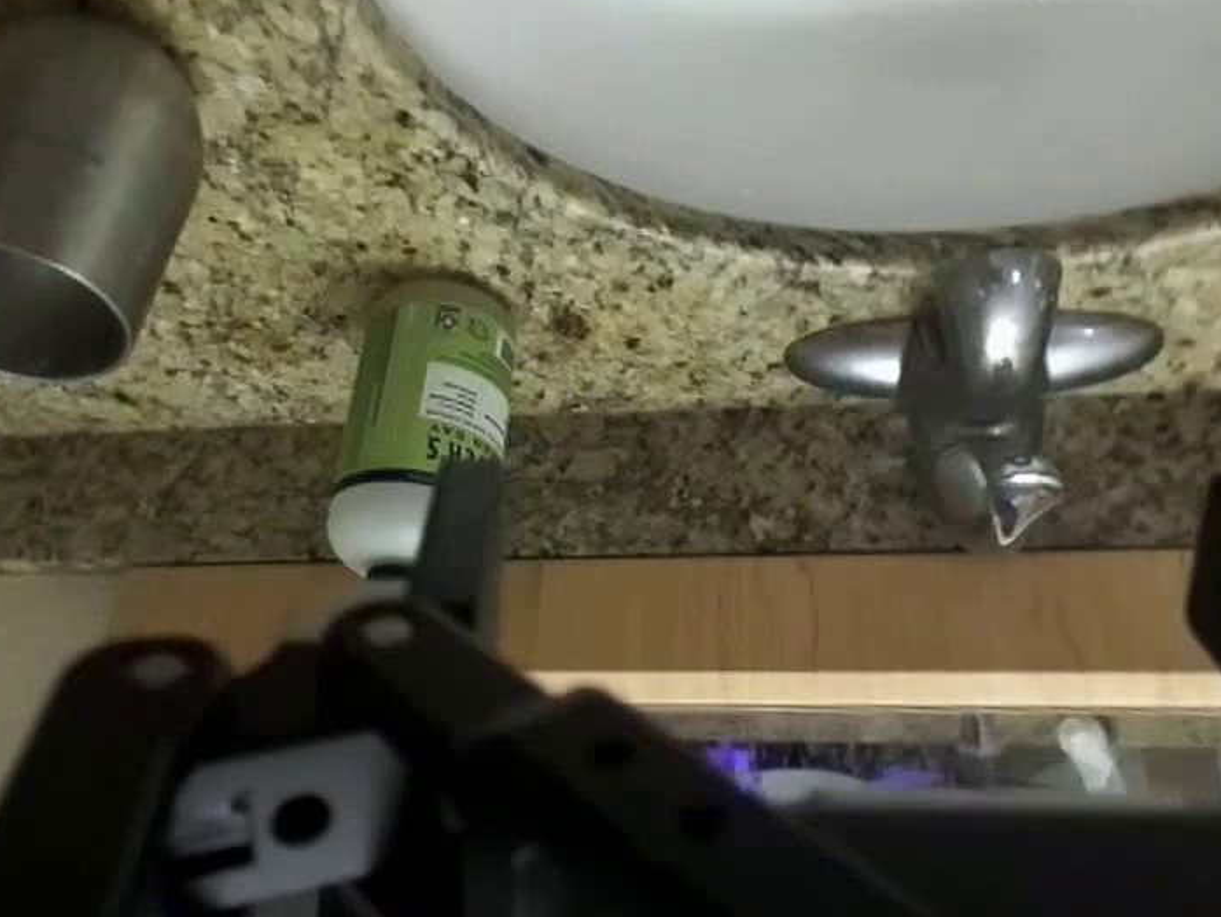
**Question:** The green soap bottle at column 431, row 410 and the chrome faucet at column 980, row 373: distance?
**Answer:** About 217 millimeters

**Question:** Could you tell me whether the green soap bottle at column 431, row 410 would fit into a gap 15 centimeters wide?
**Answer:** Yes

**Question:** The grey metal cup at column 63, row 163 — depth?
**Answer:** About 400 millimeters

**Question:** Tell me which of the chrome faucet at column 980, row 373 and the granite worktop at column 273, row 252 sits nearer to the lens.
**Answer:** The chrome faucet

